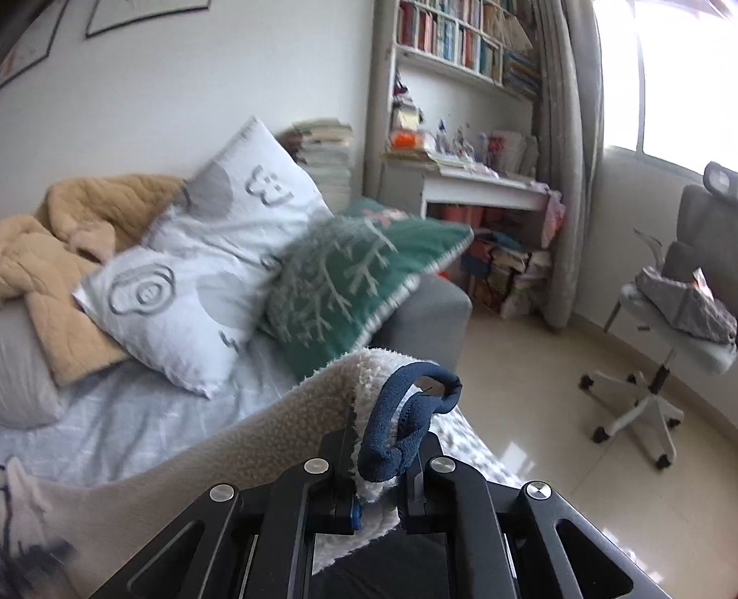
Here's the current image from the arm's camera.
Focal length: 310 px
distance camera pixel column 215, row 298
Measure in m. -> 0.542 m
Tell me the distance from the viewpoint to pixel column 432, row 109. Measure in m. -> 1.204 m
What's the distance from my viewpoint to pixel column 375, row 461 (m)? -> 0.075 m
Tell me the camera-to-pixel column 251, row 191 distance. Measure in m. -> 0.657 m
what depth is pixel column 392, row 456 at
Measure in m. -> 0.077 m
